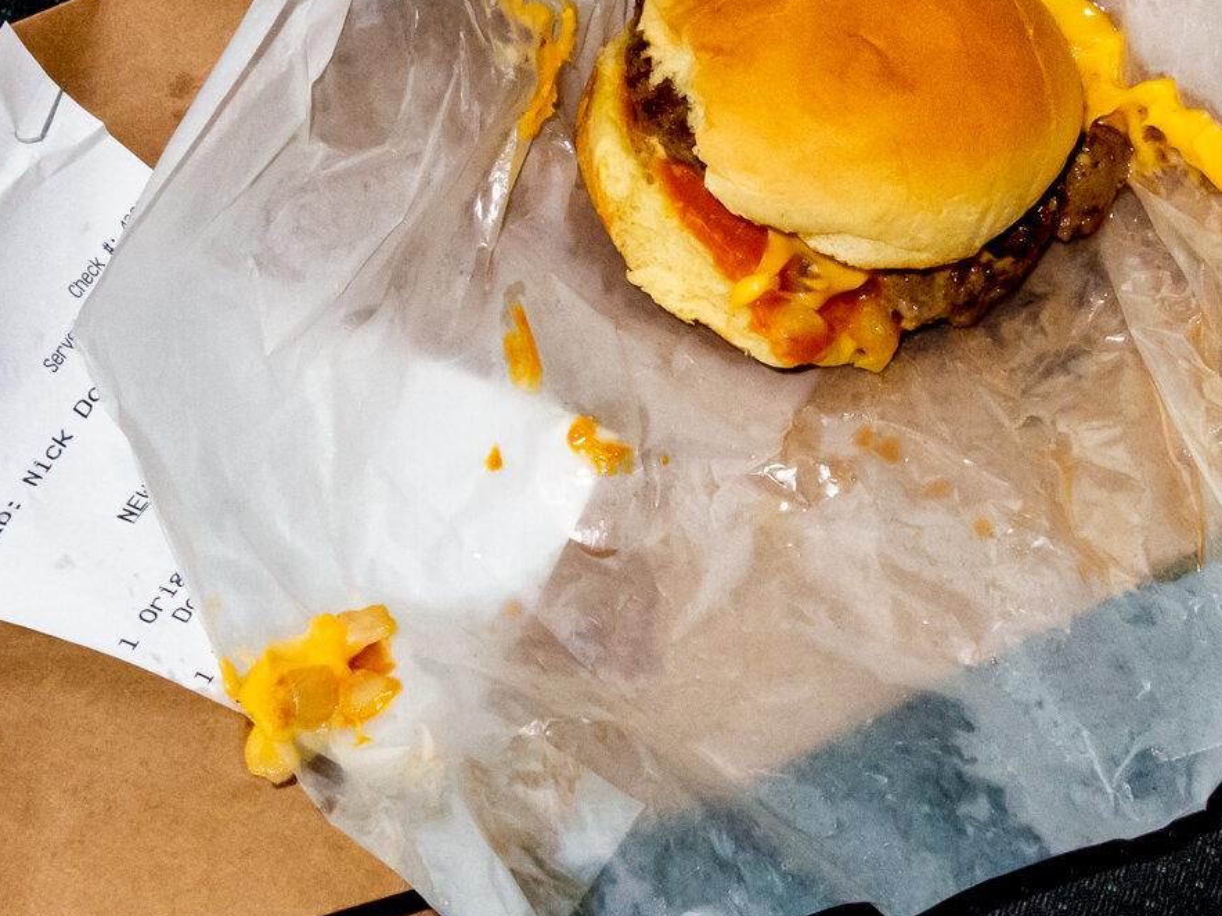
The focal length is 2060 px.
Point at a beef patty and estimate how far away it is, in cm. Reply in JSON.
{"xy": [923, 284], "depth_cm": 33.5}
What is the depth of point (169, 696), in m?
0.320
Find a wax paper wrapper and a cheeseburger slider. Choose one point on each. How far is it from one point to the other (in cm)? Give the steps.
Wax paper wrapper: pixel (803, 512), depth ~ 33.9 cm
Cheeseburger slider: pixel (840, 122), depth ~ 31.2 cm
Difference across the image ~ 6.3 cm
Depth difference = 33.9 - 31.2 = 2.7 cm
Distance = sqrt(difference across the image**2 + depth difference**2) = sqrt(6.3**2 + 2.7**2) = 6.9 cm
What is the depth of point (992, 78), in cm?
31.8
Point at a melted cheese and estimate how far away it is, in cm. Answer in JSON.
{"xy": [1103, 49], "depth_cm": 34.7}
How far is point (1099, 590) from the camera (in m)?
0.326
